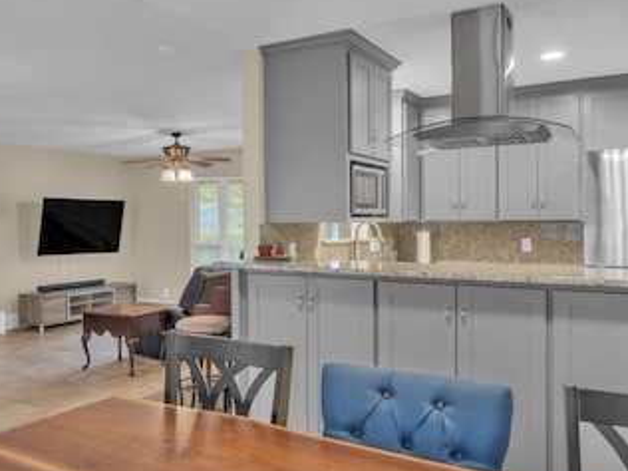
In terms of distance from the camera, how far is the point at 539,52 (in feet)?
14.2

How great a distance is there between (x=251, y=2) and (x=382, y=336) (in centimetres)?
184

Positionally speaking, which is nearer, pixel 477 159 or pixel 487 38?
pixel 487 38

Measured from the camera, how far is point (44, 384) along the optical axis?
5.06 meters

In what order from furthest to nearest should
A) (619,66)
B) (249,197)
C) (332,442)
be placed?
(619,66)
(249,197)
(332,442)

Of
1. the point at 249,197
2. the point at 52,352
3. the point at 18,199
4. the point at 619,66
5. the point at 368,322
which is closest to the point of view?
the point at 368,322

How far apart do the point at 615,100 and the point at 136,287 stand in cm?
713

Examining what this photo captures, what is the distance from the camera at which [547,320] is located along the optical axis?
2.84 metres

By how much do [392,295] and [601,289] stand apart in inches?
37.0

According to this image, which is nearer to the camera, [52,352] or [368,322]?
[368,322]

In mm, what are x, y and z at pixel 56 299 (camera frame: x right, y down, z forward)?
(-3487, 862, 7822)

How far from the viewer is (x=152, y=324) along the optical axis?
18.2ft

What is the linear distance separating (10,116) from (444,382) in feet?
19.0

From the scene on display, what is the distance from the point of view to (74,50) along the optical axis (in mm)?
3923

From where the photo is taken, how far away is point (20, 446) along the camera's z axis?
137cm

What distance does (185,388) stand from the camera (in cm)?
446

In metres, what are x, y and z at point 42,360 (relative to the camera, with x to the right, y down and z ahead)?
(-2.83, 1.31, 6.00)

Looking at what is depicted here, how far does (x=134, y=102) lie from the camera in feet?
18.1

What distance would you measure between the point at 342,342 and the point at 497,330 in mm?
822

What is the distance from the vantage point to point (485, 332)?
295cm

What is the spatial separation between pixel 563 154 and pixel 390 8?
2599mm

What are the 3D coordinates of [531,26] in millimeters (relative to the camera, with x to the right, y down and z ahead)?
(1285, -1247, 3807)

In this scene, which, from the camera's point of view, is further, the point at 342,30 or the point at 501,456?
the point at 342,30
